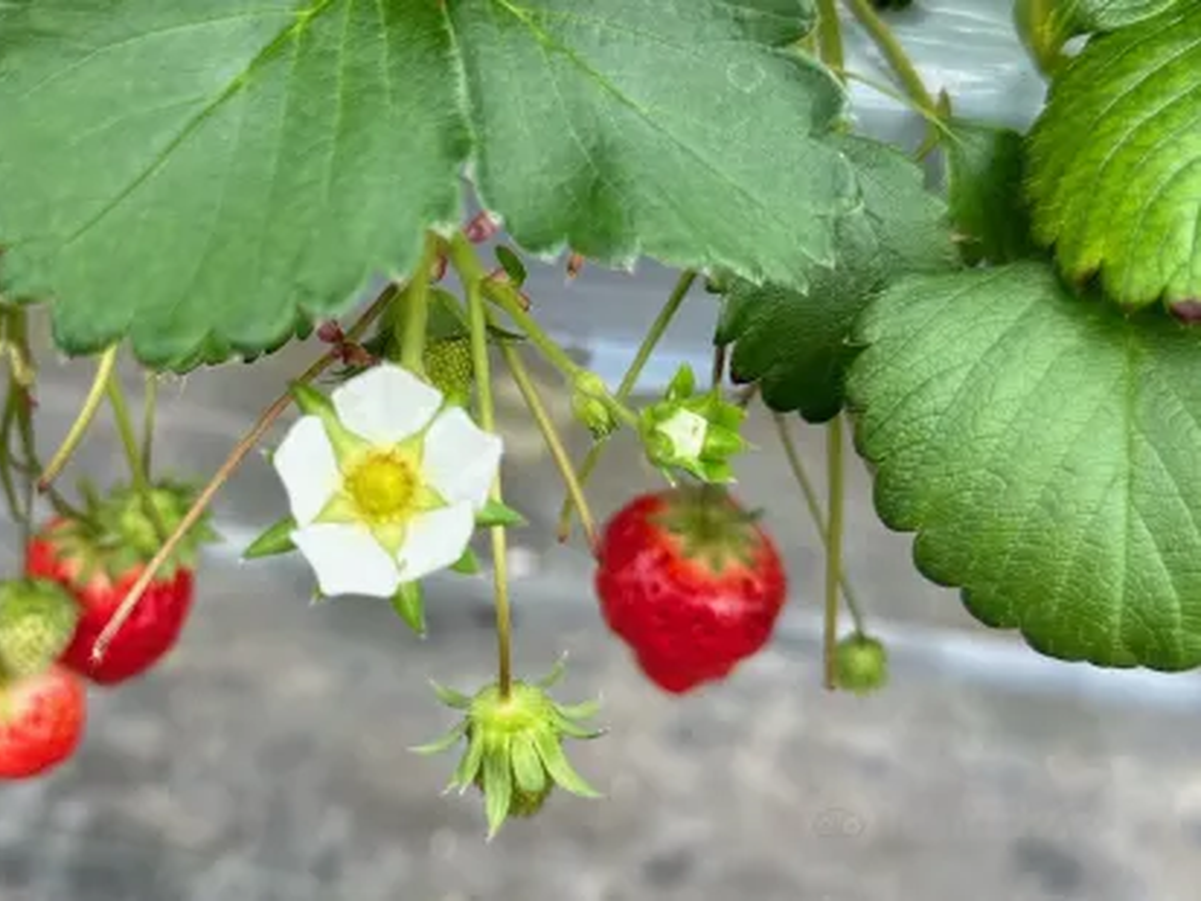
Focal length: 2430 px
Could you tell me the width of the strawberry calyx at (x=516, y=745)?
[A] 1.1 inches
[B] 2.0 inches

A

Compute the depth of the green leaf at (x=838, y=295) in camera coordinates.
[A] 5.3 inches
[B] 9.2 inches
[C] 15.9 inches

C

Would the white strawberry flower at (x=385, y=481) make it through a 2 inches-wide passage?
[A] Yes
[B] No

A

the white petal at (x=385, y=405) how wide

0.6 inches

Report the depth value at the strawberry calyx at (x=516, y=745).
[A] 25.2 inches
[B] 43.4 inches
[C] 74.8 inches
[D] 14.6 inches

D

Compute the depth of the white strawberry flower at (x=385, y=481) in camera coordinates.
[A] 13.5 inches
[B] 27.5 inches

A

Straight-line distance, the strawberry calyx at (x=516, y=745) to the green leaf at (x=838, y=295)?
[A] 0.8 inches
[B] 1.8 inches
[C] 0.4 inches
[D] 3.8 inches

D

